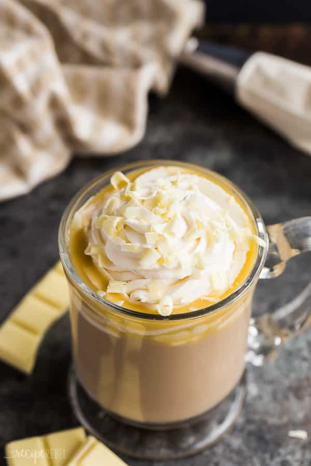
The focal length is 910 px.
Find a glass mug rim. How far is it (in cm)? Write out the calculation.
Location: (148, 316)
Edge pixels: (59, 233), (266, 252)
Size in the image = sqrt((266 - 59)^2 + (252 - 233)^2) = 208 px
Physical size: about 8.1 cm
Distance = focal length * physical size / size in the image = 910 * 8.1 / 208 = 35.4 cm
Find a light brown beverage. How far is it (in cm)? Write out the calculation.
Location: (157, 346)
Edge pixels: (72, 331), (244, 356)
Size in the image = sqrt((244 - 72)^2 + (356 - 331)^2) = 174 px
Physical size: about 6.9 cm
Distance = focal length * physical size / size in the image = 910 * 6.9 / 174 = 36.1 cm
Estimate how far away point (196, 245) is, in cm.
34.2
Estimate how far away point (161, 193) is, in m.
0.35
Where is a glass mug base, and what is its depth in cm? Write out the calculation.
Location: (158, 434)
Edge pixels: (79, 421), (230, 427)
Size in the image = sqrt((230 - 79)^2 + (427 - 421)^2) = 151 px
Physical size: about 6.8 cm
Distance = focal length * physical size / size in the image = 910 * 6.8 / 151 = 41.0 cm
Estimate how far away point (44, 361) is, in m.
0.44
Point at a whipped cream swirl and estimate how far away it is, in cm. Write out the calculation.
Location: (166, 238)
Edge pixels: (75, 224), (257, 239)
Size in the image = sqrt((257 - 75)^2 + (239 - 224)^2) = 183 px
Physical size: about 6.9 cm
Distance = focal length * physical size / size in the image = 910 * 6.9 / 183 = 34.3 cm
